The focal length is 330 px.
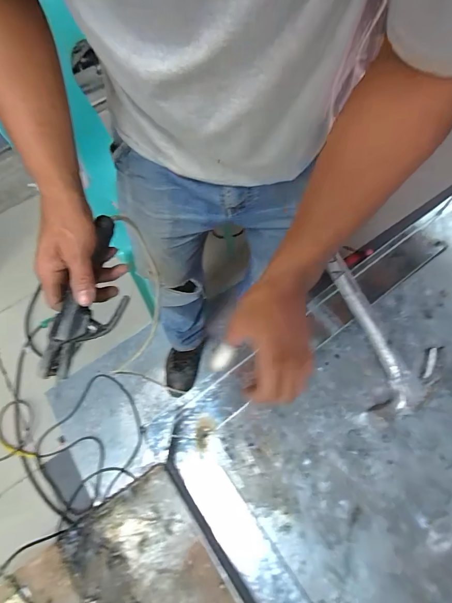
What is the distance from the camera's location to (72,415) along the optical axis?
1106 millimetres

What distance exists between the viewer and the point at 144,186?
1.731 ft

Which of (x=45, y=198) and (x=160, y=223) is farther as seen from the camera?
(x=160, y=223)

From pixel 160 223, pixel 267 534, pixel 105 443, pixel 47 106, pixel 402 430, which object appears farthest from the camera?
pixel 105 443

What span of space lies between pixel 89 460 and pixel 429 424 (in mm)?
1000

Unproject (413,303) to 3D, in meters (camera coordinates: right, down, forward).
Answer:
(0.295, 0.004, 0.511)

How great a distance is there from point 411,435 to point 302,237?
314 mm

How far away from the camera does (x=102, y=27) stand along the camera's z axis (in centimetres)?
29.7

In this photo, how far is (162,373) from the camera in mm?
1136

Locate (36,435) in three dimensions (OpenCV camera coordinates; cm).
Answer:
(-62.5, 44.2, 107.7)

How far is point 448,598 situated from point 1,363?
1369mm

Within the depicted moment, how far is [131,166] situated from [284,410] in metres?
0.431

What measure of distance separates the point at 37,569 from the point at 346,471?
0.400 m

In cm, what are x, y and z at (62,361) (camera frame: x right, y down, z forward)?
(-17.7, 6.5, 35.4)

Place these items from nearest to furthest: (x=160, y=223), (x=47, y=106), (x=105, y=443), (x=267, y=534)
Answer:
(x=47, y=106)
(x=267, y=534)
(x=160, y=223)
(x=105, y=443)

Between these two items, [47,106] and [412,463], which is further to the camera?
[412,463]

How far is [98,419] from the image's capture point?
109.8cm

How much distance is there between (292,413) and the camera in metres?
0.450

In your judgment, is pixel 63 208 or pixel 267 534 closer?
pixel 63 208

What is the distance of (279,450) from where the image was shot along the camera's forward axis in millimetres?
427

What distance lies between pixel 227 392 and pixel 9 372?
107.1 centimetres

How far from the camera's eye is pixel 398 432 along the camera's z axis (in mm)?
438

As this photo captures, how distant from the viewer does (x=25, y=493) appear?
3.344ft
